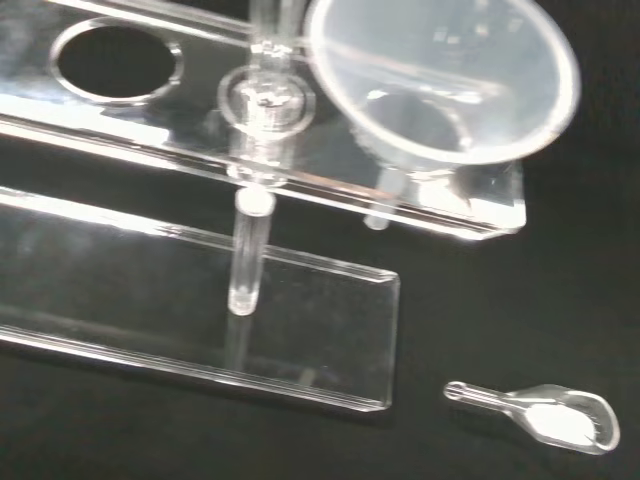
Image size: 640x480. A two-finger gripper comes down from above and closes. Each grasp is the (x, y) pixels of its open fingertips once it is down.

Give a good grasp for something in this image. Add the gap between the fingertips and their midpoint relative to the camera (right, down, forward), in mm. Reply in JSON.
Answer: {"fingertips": [[553, 441], [561, 376]], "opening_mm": 44, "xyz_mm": [146, 104, 384]}

